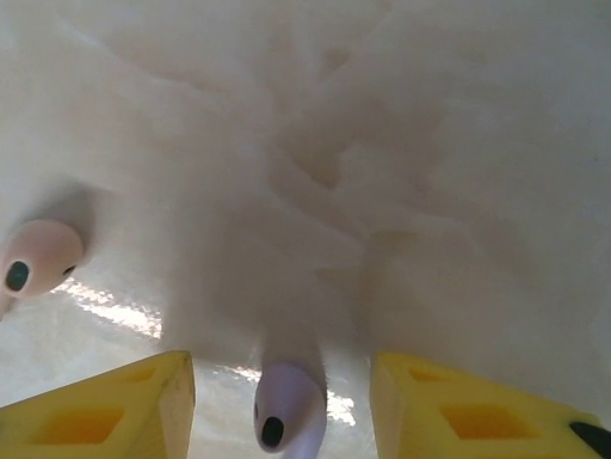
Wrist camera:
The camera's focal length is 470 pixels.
Measured horizontally, which is nearer the left border of the photo: the pink earbud seen at (29, 263) or the purple earbud seen at (289, 407)?
The pink earbud
In the image, which direction should the pink earbud seen at (29, 263) be nudged to increase its distance from the purple earbud seen at (289, 407), left or right?
Left
